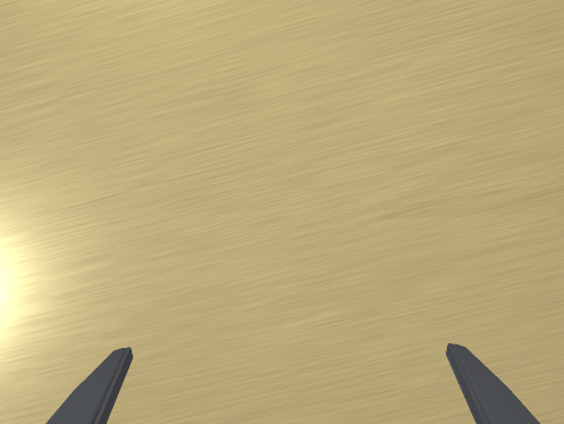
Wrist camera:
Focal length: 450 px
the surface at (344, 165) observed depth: 185 mm.
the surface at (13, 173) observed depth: 190 mm.
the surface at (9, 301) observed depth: 198 mm.
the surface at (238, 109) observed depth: 184 mm.
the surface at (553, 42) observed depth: 176 mm.
